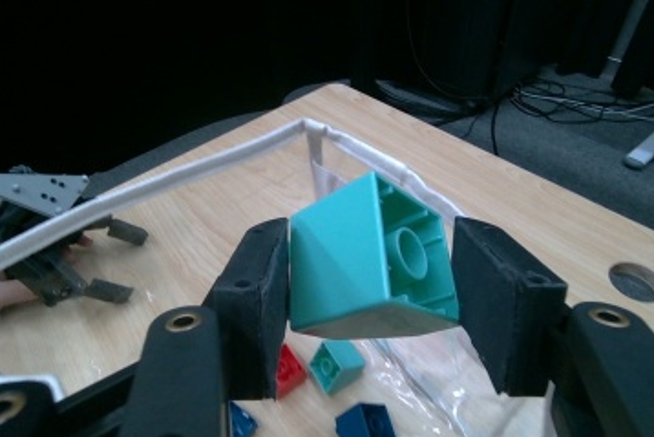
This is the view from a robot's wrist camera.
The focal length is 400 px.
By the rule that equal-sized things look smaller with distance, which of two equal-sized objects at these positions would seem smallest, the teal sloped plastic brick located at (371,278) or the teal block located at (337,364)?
The teal block

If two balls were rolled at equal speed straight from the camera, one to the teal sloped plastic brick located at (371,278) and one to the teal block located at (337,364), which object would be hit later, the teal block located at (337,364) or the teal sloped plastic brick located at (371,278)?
The teal block

